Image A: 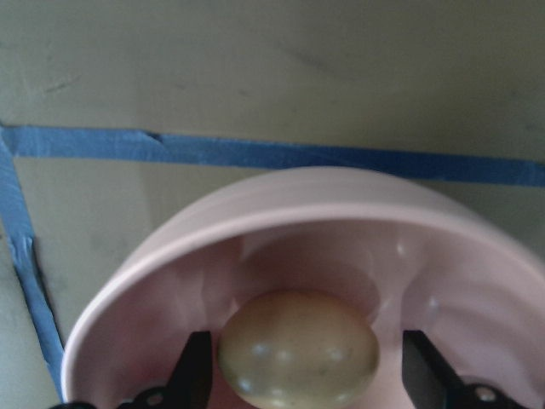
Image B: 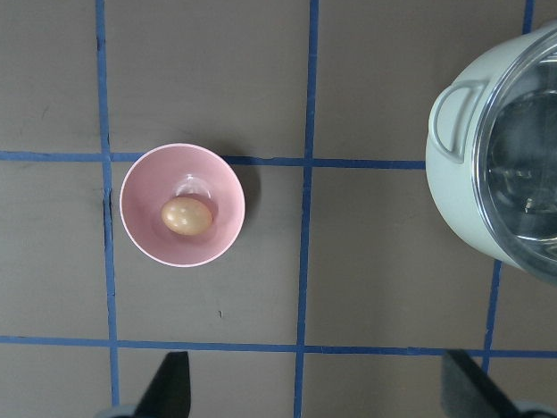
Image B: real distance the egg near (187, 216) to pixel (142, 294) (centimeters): 13.2
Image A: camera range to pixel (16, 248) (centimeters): 14.2
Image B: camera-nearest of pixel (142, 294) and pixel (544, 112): pixel (544, 112)
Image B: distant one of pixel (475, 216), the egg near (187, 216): egg near (187, 216)
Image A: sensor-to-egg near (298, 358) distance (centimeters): 12.6
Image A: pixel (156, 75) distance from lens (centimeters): 11.1
